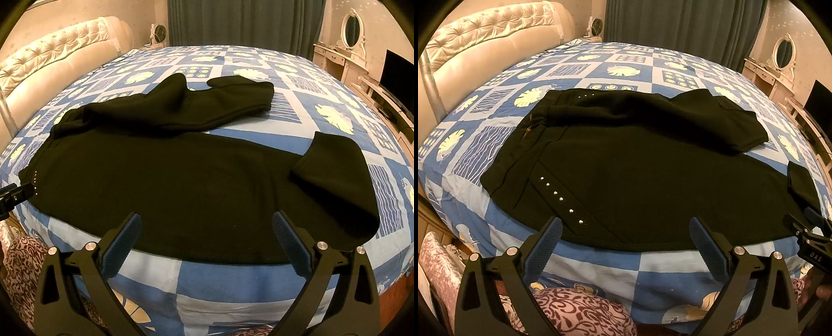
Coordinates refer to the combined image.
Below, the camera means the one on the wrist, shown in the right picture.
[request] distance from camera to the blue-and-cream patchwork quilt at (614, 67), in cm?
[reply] 51.7 cm
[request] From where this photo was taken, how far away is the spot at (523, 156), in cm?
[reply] 21.0 cm
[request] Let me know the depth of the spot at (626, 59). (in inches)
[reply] 24.8 in
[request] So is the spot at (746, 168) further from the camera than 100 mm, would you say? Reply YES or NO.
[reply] YES
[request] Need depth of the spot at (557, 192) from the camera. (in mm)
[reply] 180 mm
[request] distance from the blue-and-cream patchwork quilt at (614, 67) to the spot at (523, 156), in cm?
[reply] 50.7 cm
